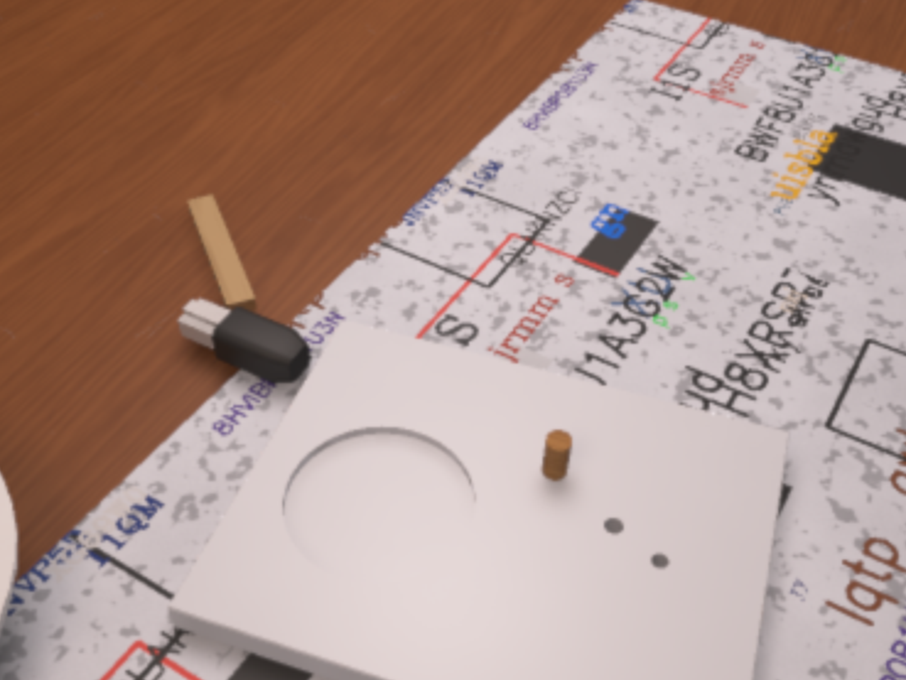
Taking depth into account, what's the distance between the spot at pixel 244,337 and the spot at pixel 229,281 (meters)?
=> 0.040 m
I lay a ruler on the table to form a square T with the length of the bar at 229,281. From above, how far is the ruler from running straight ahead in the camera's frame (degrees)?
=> 68°
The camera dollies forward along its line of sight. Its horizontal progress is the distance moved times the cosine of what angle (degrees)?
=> 44°
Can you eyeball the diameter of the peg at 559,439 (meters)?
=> 0.007 m
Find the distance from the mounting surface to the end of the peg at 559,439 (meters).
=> 0.013 m
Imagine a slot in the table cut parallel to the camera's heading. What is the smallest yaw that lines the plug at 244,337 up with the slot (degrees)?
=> 62°
